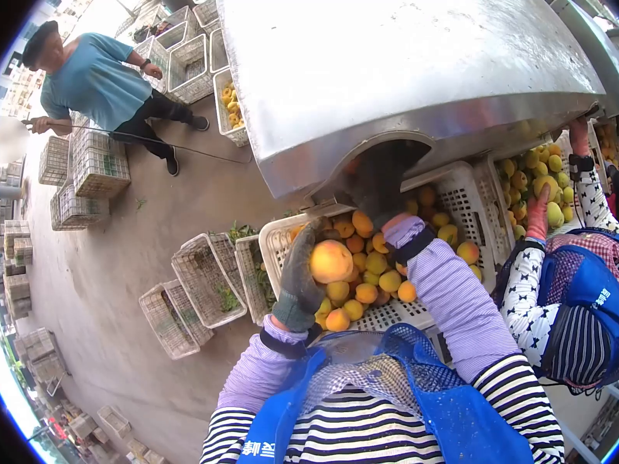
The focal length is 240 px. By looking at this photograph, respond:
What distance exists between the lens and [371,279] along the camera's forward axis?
68.3 centimetres

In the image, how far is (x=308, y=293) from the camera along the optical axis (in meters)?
0.323

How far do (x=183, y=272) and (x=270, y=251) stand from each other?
1207mm

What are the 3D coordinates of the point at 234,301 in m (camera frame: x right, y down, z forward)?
(-0.544, 0.494, 1.590)

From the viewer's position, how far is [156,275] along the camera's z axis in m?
1.876

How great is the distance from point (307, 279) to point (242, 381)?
203mm

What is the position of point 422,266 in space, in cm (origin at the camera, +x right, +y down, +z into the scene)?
(15.1, 4.7, 29.1)

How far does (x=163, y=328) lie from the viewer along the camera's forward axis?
1490 mm

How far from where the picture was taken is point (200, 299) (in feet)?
4.708

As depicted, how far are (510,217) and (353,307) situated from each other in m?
0.598

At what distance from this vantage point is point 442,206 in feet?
2.133

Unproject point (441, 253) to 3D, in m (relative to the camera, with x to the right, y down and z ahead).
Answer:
(0.178, 0.029, 0.286)

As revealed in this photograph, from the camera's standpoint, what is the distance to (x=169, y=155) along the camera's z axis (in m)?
1.554

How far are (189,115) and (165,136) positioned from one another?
297 millimetres

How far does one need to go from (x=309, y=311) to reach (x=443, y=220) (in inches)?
19.70

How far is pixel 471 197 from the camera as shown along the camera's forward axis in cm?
48.4

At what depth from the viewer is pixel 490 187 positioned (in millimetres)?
496
